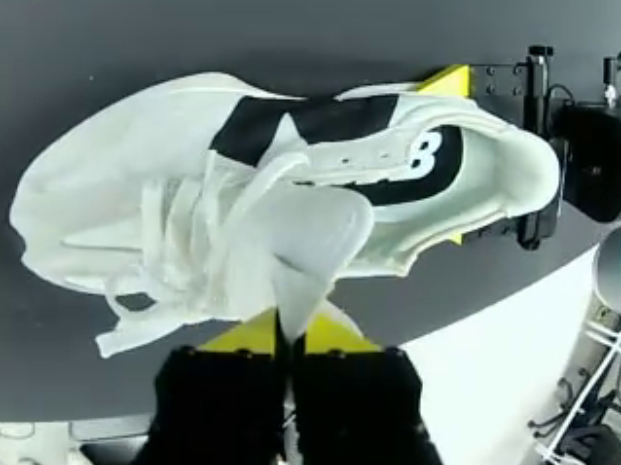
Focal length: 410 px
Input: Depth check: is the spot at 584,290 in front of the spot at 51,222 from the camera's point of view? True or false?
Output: false
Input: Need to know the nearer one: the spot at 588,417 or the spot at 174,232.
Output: The spot at 174,232 is closer.
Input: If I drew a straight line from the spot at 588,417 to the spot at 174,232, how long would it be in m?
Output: Close to 3.542 m.
